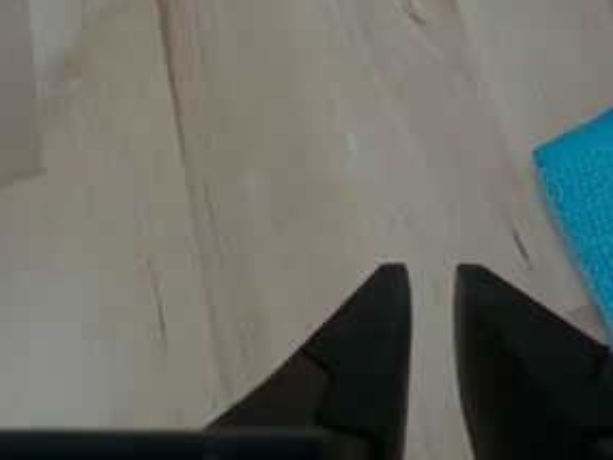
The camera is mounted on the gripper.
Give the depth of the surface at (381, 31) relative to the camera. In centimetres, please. 20.5cm
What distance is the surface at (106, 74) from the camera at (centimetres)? 22.9cm
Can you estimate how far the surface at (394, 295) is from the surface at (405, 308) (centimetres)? 0.3cm
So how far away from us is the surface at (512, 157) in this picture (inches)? 7.2in
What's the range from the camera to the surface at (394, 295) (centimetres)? 9.2cm
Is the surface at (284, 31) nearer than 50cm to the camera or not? yes
